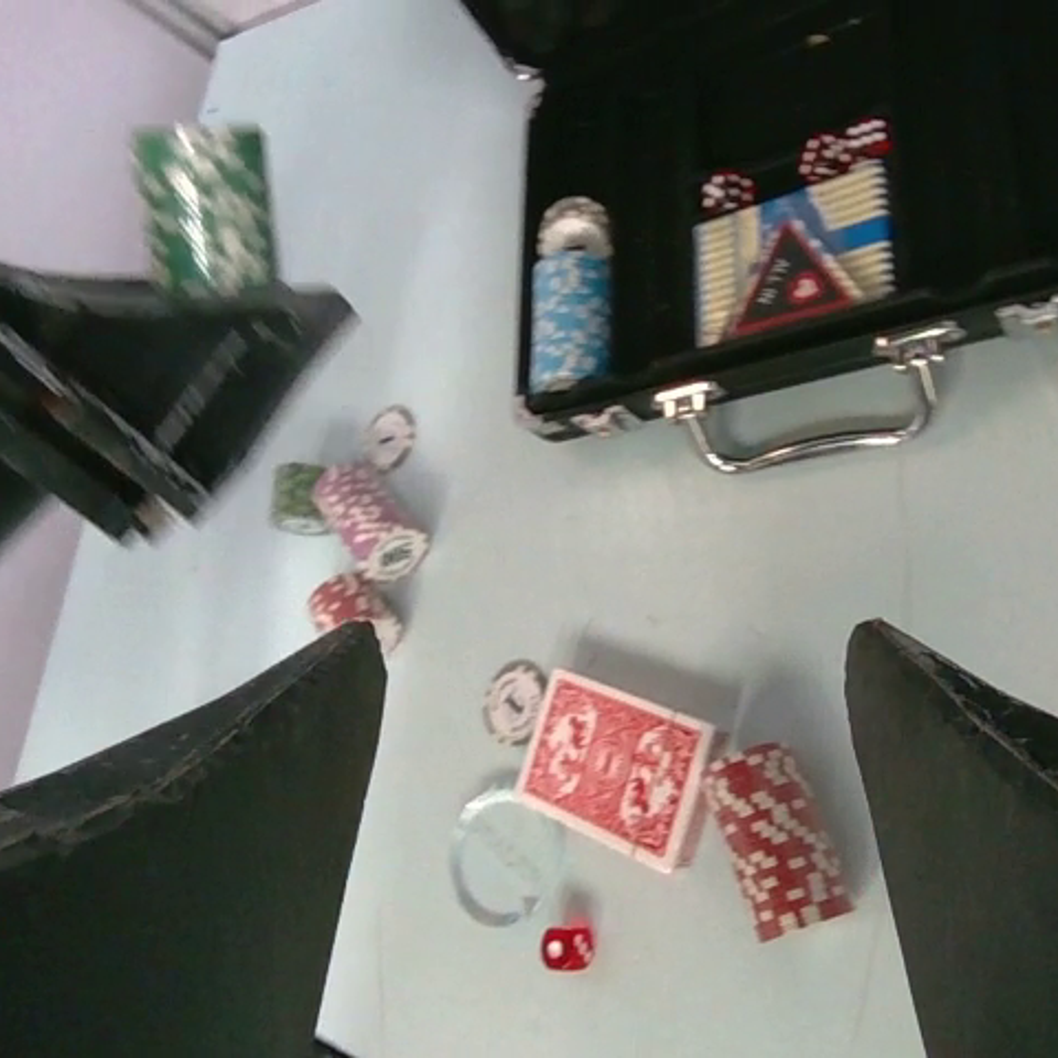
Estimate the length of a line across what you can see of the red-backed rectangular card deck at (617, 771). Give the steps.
True size ≈ 6.4 cm
Endpoints: (593, 838), (643, 702)
Size in pixels = √((643 − 593)² + (838 − 702)²) = 145 px
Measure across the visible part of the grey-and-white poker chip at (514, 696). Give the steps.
True size ≈ 4.2 cm
Endpoints: (501, 742), (525, 662)
Size in pixels = √((525 − 501)² + (742 − 662)²) = 84 px
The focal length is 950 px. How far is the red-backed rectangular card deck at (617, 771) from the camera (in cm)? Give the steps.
Depth = focal length × true size / size in pixels = 950 × 6.4 / 145 = 41.9 cm
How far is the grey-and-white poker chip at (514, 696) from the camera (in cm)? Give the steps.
Depth = focal length × true size / size in pixels = 950 × 4.2 / 84 = 47.5 cm
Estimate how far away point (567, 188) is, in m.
0.506
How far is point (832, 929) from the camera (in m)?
0.370
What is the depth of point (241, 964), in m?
0.095
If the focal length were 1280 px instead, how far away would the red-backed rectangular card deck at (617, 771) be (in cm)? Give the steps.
Depth = focal length × true size / size in pixels = 1280 × 6.4 / 145 = 56.5 cm
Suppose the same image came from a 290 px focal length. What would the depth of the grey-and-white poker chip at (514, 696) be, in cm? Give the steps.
Depth = focal length × true size / size in pixels = 290 × 4.2 / 84 = 14.5 cm
